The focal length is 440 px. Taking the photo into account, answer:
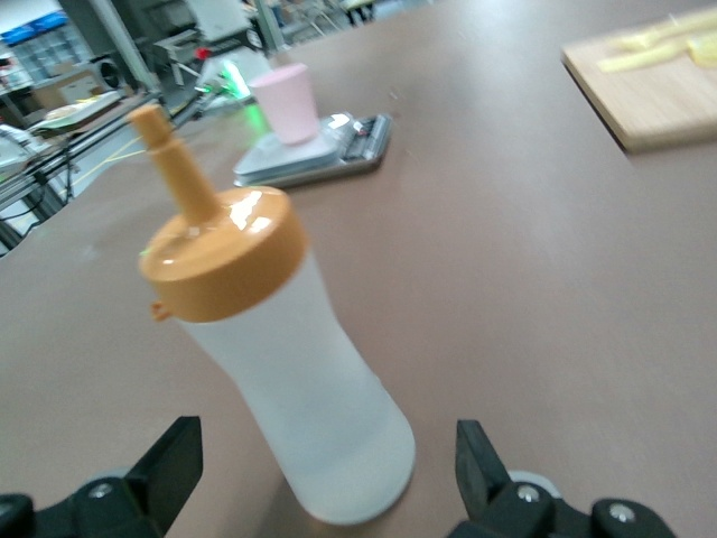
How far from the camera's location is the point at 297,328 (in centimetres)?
14.5

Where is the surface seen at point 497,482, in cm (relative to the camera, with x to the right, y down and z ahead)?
(3.6, 5.5, 11.3)

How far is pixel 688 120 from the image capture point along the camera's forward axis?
381 millimetres

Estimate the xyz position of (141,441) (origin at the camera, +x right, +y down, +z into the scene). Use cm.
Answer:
(-15.0, 11.6, 29.4)

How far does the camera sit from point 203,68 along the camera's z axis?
3.535 feet

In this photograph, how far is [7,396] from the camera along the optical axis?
1.249 ft

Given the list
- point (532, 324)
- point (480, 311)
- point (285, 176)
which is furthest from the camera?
point (285, 176)

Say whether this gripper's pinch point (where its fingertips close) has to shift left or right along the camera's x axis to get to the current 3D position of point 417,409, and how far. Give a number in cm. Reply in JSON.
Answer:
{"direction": "right", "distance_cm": 4.3}

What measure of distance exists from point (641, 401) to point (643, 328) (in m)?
0.051

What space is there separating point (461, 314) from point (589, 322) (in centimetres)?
8.0

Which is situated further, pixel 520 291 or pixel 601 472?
pixel 520 291

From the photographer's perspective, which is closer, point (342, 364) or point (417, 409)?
point (342, 364)

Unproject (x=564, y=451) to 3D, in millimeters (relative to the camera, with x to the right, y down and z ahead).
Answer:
(98, 87, 208)

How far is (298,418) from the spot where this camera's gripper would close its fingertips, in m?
0.014

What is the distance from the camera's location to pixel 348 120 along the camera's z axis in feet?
2.031

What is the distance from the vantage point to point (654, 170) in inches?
14.34

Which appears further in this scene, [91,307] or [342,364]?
[91,307]

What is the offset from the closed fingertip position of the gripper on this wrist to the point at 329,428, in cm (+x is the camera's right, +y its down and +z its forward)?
(-0.2, 0.4, 1.1)

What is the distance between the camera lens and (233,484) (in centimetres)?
24.6

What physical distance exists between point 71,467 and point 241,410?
0.408 feet

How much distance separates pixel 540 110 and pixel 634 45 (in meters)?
0.162

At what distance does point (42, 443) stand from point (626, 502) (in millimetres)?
381

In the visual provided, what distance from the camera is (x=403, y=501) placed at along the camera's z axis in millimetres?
212

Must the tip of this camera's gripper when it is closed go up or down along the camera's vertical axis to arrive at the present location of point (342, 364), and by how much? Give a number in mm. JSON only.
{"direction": "up", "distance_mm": 23}

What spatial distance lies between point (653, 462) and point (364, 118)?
618 millimetres

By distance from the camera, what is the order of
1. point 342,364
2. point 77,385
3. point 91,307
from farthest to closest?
point 91,307 → point 77,385 → point 342,364

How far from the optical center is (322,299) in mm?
157
